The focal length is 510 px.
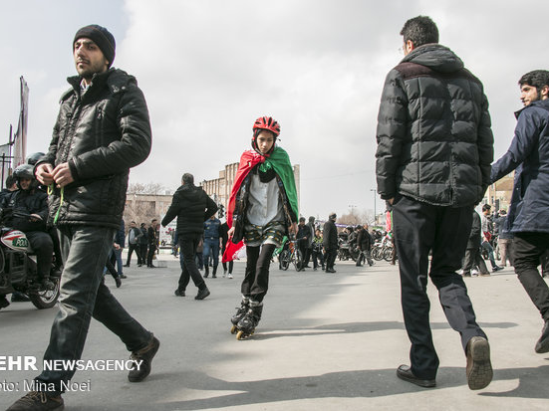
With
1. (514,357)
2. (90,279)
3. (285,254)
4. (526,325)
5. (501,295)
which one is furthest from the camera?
(285,254)

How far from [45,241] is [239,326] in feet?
10.9

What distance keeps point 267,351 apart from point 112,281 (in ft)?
32.6

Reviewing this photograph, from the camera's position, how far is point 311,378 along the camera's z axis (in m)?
3.13

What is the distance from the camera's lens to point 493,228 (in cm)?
2637

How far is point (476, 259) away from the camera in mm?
13533

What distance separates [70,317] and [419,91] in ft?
7.76

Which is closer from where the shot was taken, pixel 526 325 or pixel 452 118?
pixel 452 118

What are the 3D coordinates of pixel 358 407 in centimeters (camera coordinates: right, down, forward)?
(43, 104, 261)

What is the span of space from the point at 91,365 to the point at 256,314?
5.22ft

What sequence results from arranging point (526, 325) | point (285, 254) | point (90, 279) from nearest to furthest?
point (90, 279), point (526, 325), point (285, 254)

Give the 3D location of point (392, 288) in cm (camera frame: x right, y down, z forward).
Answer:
(227, 160, 982)

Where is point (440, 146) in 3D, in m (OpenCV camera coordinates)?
(0.99, -0.35, 3.03)

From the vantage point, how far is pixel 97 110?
2934 mm

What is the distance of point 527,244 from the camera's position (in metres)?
3.96

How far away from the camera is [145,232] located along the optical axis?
20219 mm

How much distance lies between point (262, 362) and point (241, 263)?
1905 cm

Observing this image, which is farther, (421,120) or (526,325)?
(526,325)

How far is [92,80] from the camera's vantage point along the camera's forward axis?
9.71ft

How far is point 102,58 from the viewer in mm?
3100

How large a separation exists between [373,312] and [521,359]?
8.38ft

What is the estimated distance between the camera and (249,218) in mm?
5141

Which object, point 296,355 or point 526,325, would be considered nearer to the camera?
point 296,355
